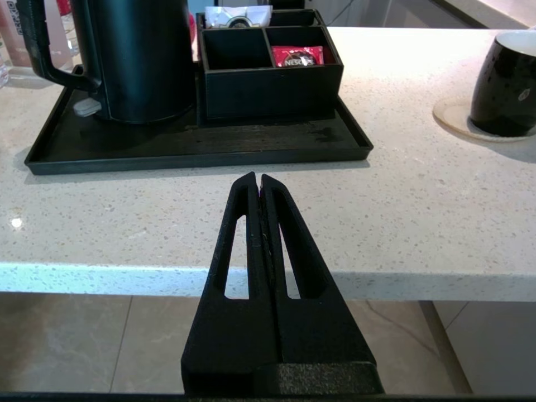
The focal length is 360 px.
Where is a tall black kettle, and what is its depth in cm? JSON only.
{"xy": [137, 61], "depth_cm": 38.3}
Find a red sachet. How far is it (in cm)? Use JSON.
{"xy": [298, 55], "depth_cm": 47.1}
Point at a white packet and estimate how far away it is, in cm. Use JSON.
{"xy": [237, 17], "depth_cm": 47.8}
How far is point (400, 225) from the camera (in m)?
0.323
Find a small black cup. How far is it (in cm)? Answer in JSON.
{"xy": [516, 83], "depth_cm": 38.0}
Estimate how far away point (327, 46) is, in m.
0.453
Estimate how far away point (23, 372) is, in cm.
114.6
